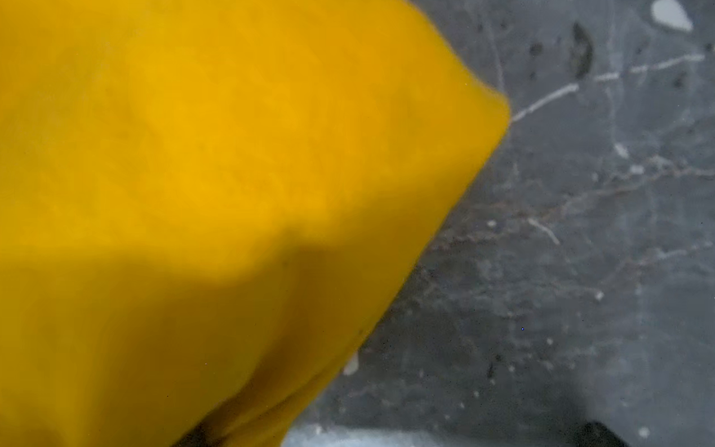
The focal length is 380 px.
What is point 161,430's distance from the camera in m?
0.08

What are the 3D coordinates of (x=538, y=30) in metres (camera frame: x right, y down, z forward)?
(0.038, -0.038, 0.076)

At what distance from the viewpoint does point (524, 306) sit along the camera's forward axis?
86mm

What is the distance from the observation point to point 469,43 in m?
0.08

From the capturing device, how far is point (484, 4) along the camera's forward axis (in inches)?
3.02

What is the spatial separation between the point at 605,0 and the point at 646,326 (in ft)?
0.22

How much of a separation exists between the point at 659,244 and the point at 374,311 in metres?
0.07

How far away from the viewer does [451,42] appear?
7.9cm

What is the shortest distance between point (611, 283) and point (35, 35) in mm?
126

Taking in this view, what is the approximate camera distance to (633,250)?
0.08 metres

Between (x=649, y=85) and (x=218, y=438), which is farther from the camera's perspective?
(x=218, y=438)

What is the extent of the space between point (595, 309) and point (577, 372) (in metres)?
0.01

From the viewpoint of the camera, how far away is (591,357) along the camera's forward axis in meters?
0.09

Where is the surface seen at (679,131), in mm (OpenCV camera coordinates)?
(70, -19, 74)

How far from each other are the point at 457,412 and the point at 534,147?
0.06m

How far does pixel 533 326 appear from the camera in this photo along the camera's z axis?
0.09 meters

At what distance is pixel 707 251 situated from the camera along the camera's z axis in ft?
0.25

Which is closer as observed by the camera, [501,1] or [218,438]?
[501,1]

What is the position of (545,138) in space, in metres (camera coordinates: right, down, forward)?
(0.042, -0.017, 0.079)

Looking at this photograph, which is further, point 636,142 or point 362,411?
point 362,411
